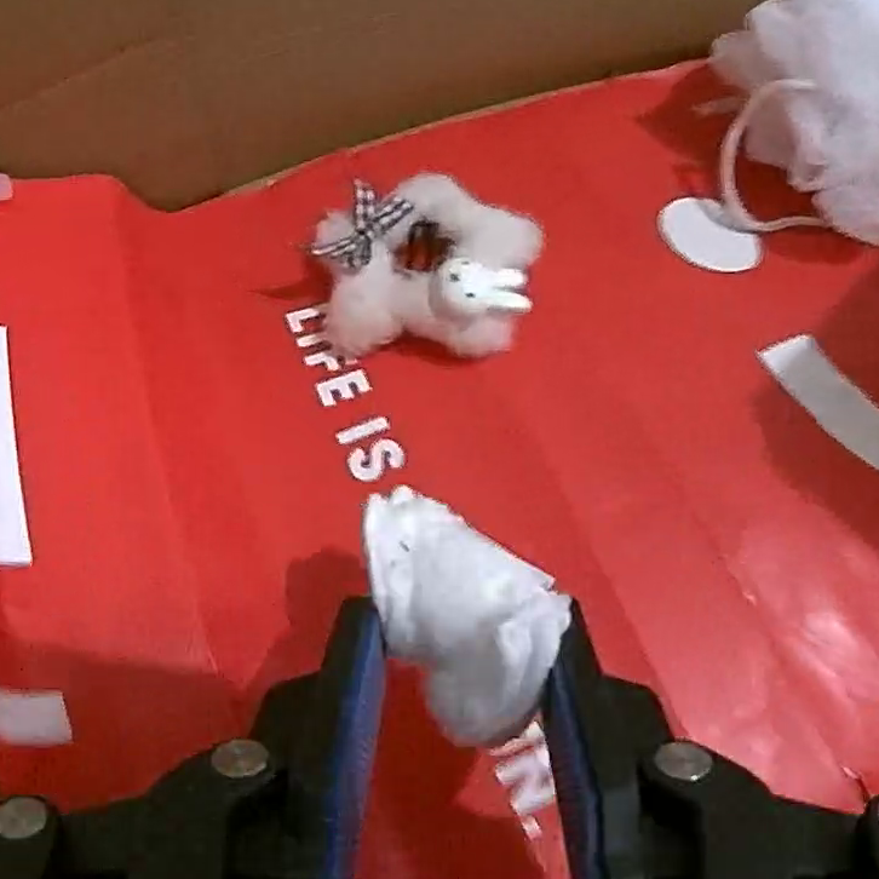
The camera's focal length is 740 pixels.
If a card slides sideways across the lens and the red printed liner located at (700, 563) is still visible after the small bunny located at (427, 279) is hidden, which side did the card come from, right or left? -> left
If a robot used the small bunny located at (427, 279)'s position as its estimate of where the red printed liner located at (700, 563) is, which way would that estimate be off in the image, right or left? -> left
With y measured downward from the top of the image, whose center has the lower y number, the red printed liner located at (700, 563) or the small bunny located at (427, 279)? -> the small bunny
